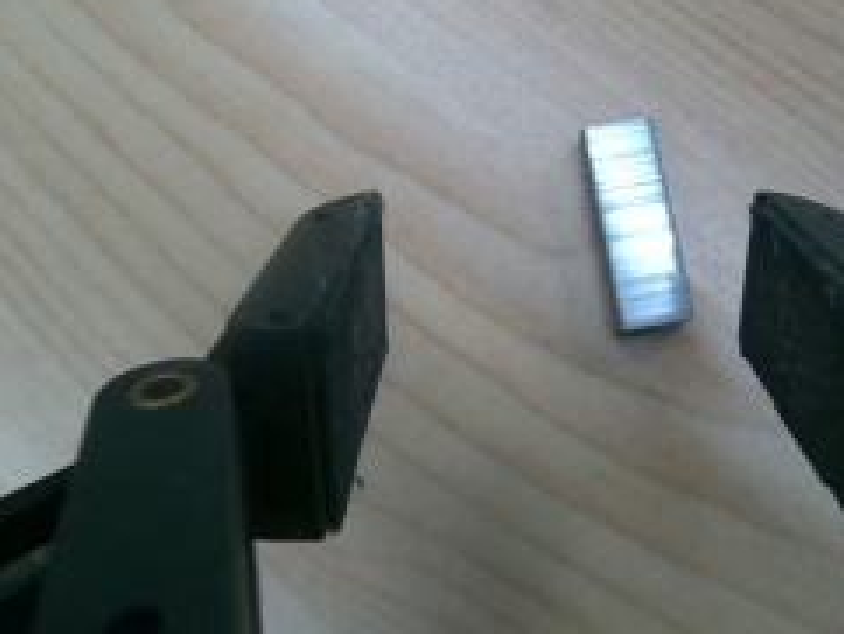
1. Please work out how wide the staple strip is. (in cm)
1.3 cm
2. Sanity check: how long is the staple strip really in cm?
3.6 cm
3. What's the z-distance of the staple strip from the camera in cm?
13.1 cm
